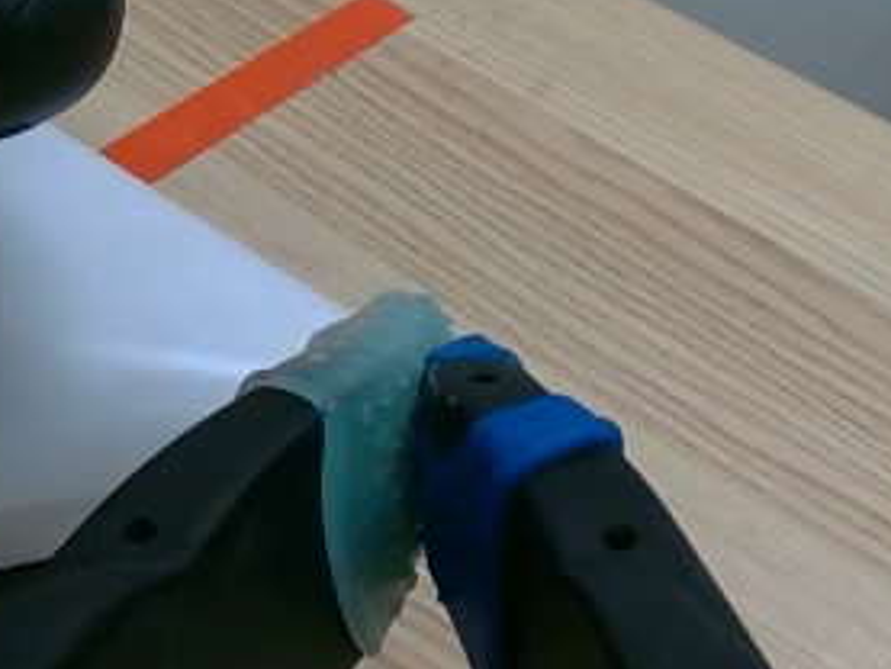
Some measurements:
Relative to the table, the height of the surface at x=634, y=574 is 0.16 meters.
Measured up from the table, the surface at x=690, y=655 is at 0.16 meters.
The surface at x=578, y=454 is 0.15 meters above the table.
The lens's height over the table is 0.23 meters.
